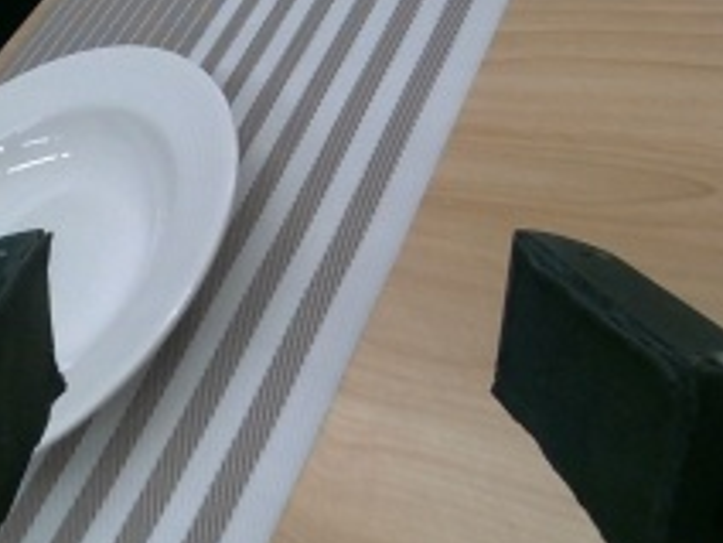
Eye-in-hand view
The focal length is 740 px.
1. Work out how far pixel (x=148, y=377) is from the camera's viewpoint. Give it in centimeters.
26 centimeters.
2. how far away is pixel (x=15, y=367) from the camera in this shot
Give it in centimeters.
8 centimeters.
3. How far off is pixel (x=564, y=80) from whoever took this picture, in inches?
11 inches.
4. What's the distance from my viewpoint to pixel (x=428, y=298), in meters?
0.24 meters.
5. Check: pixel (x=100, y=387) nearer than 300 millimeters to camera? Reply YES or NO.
YES.
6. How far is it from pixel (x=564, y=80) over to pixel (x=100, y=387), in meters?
0.19 meters.
